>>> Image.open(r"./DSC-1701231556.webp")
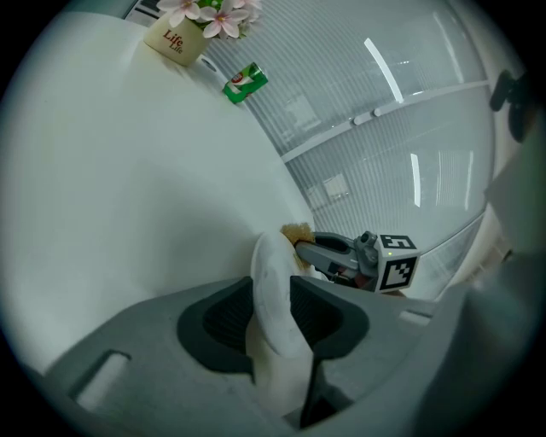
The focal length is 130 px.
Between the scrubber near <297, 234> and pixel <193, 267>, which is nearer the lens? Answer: pixel <193, 267>
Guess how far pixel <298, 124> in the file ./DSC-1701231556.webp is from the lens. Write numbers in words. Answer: seventeen inches
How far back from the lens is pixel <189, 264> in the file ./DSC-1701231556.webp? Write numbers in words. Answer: three inches
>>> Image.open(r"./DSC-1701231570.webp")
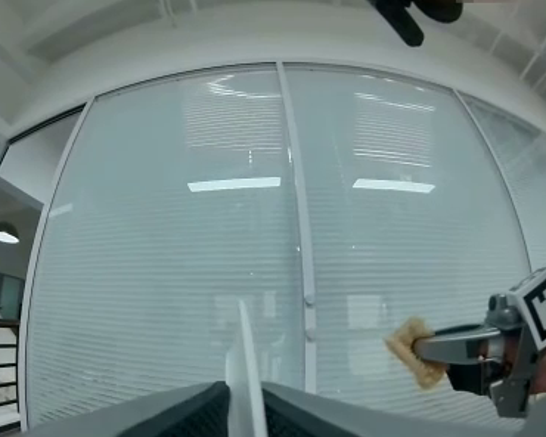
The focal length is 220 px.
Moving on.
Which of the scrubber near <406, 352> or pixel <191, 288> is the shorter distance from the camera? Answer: the scrubber near <406, 352>
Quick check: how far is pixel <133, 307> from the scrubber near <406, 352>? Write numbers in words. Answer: twenty-eight inches
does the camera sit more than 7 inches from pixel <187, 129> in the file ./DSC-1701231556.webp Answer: no
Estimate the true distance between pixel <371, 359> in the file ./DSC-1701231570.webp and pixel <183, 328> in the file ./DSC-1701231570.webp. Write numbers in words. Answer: twenty-three inches
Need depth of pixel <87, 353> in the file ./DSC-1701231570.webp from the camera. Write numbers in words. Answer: nineteen inches
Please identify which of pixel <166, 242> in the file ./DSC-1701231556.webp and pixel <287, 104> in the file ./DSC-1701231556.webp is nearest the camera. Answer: pixel <166, 242> in the file ./DSC-1701231556.webp
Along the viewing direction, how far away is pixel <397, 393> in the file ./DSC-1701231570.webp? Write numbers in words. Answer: twenty inches
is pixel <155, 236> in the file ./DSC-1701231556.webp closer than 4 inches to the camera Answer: yes
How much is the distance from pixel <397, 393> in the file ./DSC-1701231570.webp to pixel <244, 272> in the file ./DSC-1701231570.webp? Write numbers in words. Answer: twenty-four inches
